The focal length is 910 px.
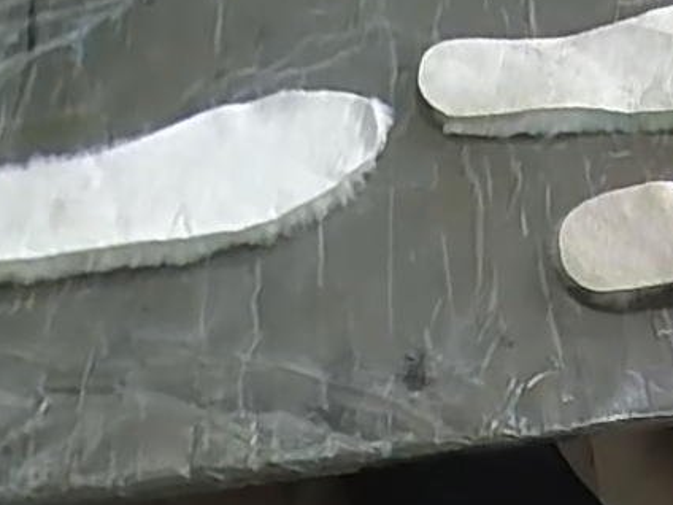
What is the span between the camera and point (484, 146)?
1.886ft

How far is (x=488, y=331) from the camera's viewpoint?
50.5 cm

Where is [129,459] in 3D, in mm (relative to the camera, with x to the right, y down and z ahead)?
(-101, 107, 498)

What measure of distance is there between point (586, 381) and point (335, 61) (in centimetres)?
27.3

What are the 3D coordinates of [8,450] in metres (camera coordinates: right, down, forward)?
(-0.161, 0.103, 0.517)

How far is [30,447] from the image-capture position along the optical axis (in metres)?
0.514

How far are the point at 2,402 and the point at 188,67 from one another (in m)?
0.252

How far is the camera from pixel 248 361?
52.1 centimetres

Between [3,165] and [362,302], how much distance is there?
0.807 feet

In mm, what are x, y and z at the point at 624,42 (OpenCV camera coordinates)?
(188, -139, 577)

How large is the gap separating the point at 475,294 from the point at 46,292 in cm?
24.2

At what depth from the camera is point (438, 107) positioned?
58.2 centimetres

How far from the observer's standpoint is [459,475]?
0.543 metres

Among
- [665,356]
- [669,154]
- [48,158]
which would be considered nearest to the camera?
[665,356]

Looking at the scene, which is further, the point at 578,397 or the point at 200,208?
the point at 200,208

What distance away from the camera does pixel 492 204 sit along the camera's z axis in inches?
21.58

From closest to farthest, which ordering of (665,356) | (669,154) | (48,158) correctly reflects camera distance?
1. (665,356)
2. (669,154)
3. (48,158)

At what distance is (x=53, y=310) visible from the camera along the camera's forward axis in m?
0.566

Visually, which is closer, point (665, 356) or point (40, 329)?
point (665, 356)

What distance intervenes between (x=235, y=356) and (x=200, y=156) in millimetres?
131

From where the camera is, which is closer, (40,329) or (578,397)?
(578,397)

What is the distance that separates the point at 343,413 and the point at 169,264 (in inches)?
5.57

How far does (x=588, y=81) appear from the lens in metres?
0.563
